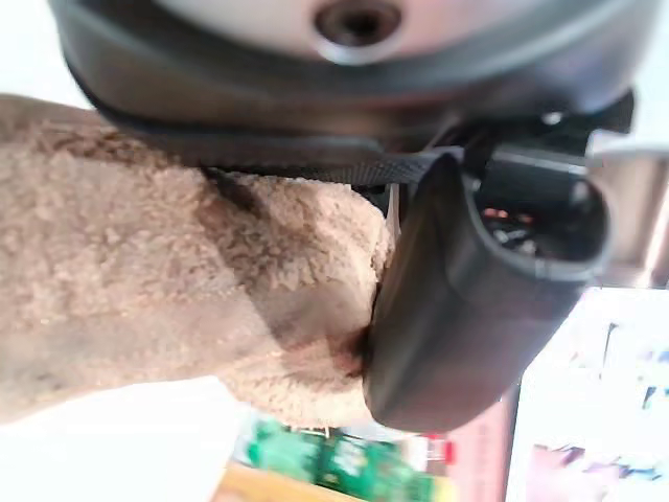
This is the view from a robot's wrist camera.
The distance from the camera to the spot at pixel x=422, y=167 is 0.07m.
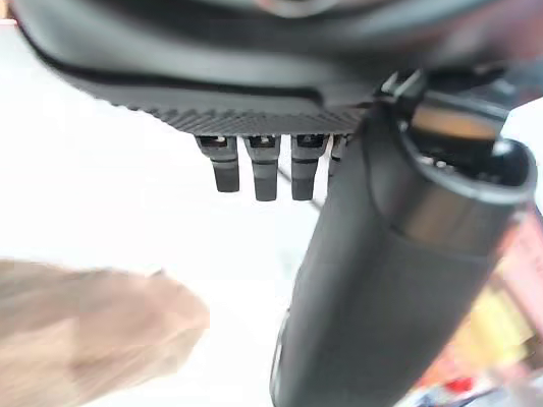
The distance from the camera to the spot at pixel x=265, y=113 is 0.07m.
